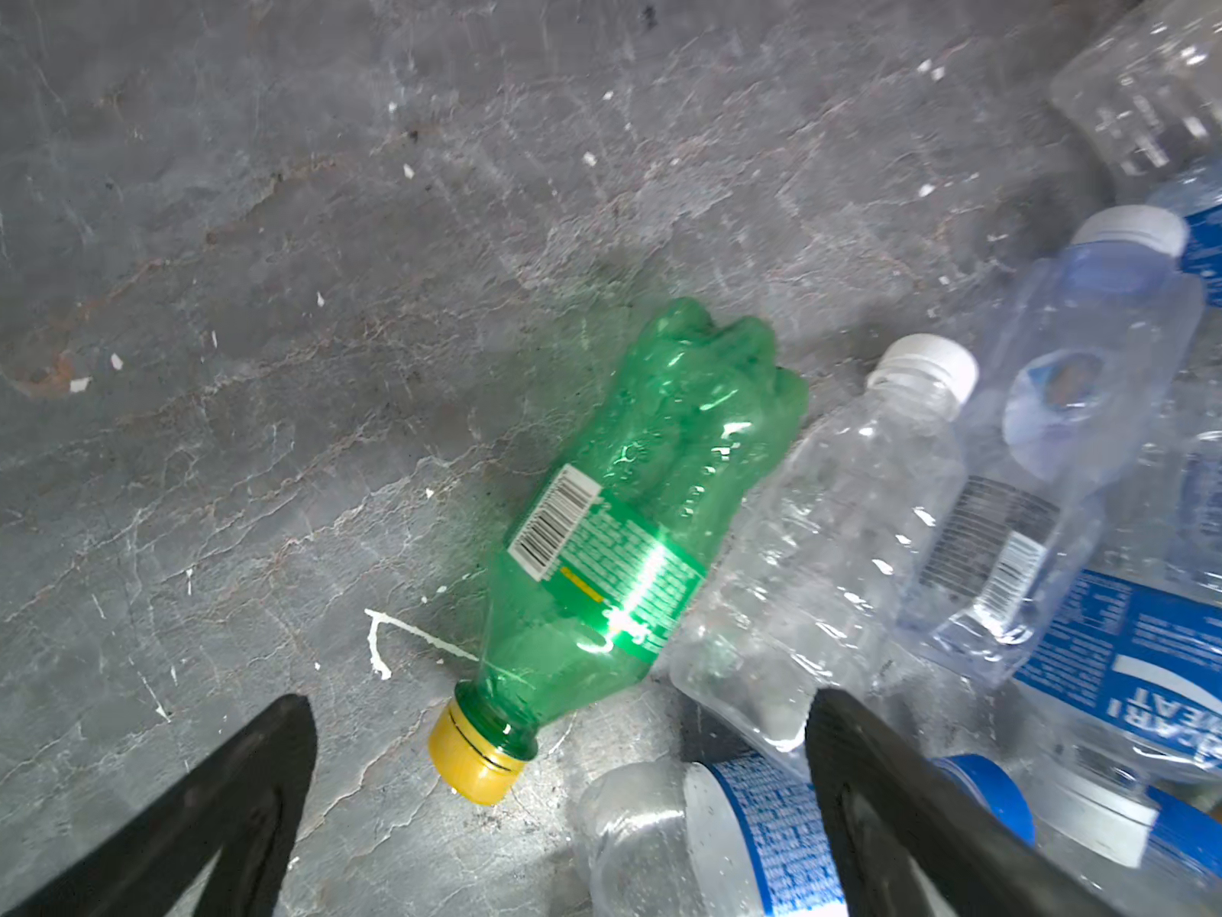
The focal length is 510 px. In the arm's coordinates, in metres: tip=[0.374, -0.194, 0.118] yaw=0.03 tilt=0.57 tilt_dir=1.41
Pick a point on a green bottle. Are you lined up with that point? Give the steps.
Green bottle: pixel (602, 562)
Where the gripper would land: (537, 642)
Offset right in the picture ≈ 0.018 m
Offset up in the picture ≈ 0.021 m
Picture right, in the arm's axes = (cos(yaw), sin(yaw)) = (cos(0.03), sin(0.03)) = (1.000, 0.030)
Picture up, in the arm's axes = (-sin(yaw), cos(yaw)) = (-0.030, 1.000)
Move = offset right × picture right + offset up × picture up = 0.018 × (1.000, 0.030) + 0.021 × (-0.030, 1.000) = (0.017, 0.022) m
Target = tip + move = (0.374, -0.194) + (0.017, 0.022) = (0.391, -0.172) m
Distance to move = √(0.017² + 0.022²) = 0.028 m
Lined up (within 0.02 m)? 0.028 ≥ 0.02, so no
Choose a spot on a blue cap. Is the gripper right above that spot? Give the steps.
Blue cap: pixel (974, 772)
Where the gripper would land: (537, 642)
Offset right in the picture ≈ 0.161 m
Offset up in the picture ≈ -0.058 m
Picture right, in the arm's axes = (cos(yaw), sin(yaw)) = (cos(0.03), sin(0.03)) = (1.000, 0.030)
Picture up, in the arm's axes = (-sin(yaw), cos(yaw)) = (-0.030, 1.000)
Move = offset right × picture right + offset up × picture up = 0.161 × (1.000, 0.030) + (-0.058) × (-0.030, 1.000) = (0.163, -0.053) m
Target = tip + move = (0.374, -0.194) + (0.163, -0.053) = (0.537, -0.247) m
Distance to move = √(0.163² + (-0.053)²) = 0.171 m
Lined up (within 0.02 m)? 0.171 ≥ 0.02, so no
